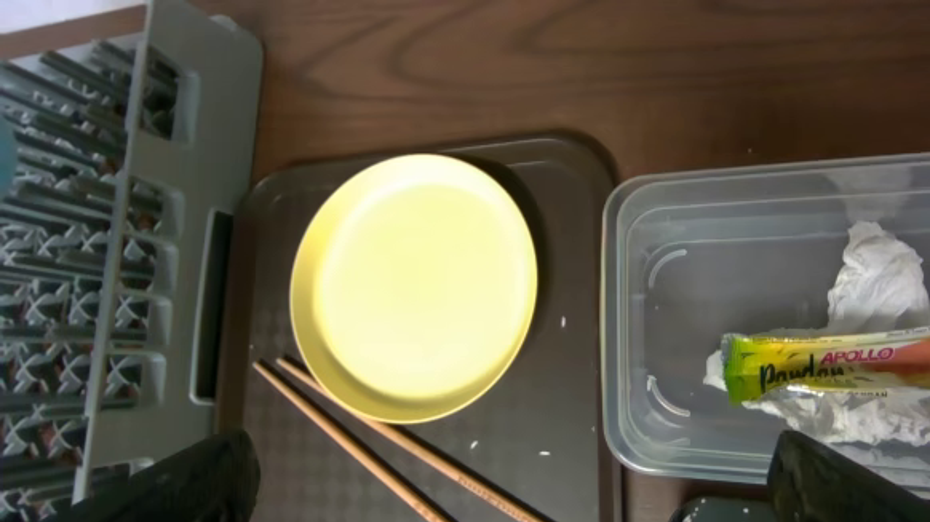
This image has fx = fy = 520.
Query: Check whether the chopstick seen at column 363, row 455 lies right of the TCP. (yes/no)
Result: no
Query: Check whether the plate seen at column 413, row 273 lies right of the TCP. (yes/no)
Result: no
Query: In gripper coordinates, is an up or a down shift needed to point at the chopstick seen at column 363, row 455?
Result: down
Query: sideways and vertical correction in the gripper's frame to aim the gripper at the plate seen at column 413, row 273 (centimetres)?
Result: 6.9cm left and 7.7cm down
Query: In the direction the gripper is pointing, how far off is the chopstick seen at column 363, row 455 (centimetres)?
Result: 20.8cm
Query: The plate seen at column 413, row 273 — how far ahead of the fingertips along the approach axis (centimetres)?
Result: 27.3cm
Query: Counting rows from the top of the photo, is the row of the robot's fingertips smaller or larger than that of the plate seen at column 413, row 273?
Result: larger
